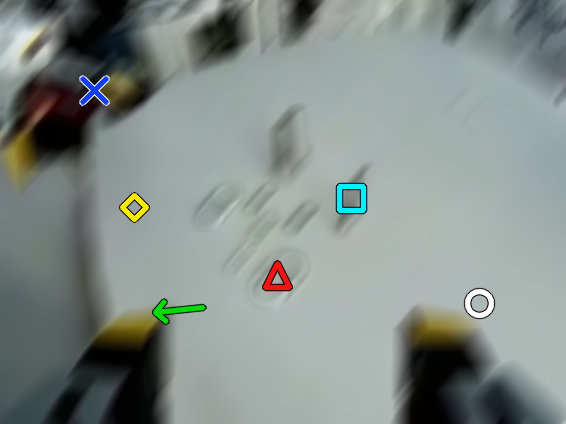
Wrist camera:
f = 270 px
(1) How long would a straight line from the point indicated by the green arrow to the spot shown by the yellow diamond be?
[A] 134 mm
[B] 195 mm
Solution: [A]
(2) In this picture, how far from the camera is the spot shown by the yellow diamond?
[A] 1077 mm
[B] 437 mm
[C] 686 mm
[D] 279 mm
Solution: [D]
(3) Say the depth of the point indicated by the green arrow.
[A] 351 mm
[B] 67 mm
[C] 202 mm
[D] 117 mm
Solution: [C]
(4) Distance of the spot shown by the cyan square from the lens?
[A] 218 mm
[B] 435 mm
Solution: [A]
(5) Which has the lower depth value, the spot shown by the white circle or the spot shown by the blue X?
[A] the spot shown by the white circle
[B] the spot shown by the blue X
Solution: [A]
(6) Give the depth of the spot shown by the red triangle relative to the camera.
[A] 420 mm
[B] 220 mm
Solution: [B]
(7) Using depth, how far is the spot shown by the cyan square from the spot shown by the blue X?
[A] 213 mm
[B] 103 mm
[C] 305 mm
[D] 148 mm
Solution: [C]
